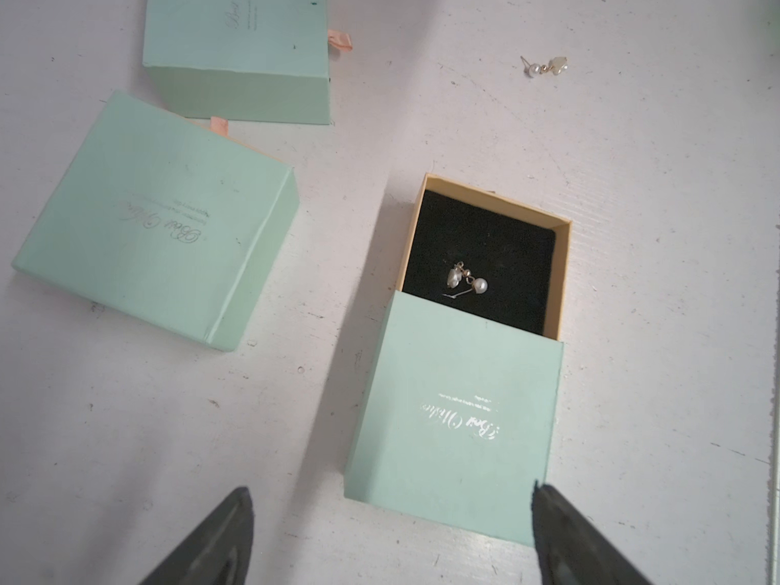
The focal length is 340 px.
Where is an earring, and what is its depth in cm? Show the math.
Position in the image: (557, 66)
Opposite edges: (525, 66), (567, 66)
Size in pixels = 567 − 525 = 42 px
True size ≈ 3.0 cm
Distance = focal length × true size ÷ size in pixels = 340 × 3.0 ÷ 42 = 24.3 cm
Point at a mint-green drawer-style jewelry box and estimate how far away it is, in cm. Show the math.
Position in the image: (448, 460)
Opposite edges: (436, 520), (518, 203)
Size in pixels = √((518 − 436)² + (520 − 203)²) = 327 px
True size ≈ 16.1 cm
Distance = focal length × true size ÷ size in pixels = 340 × 16.1 ÷ 327 = 16.7 cm
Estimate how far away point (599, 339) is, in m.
0.214
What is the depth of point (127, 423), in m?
0.173
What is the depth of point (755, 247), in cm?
24.0
